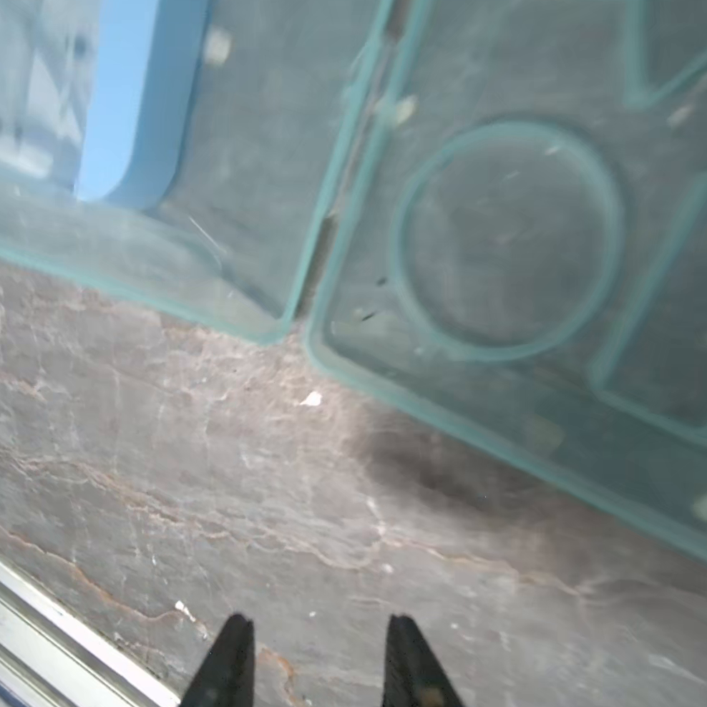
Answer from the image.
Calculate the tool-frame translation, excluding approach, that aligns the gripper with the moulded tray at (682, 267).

Move the gripper 7.5 centimetres right and 5.9 centimetres up.

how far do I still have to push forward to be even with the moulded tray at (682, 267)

Approximately 3.8 centimetres.

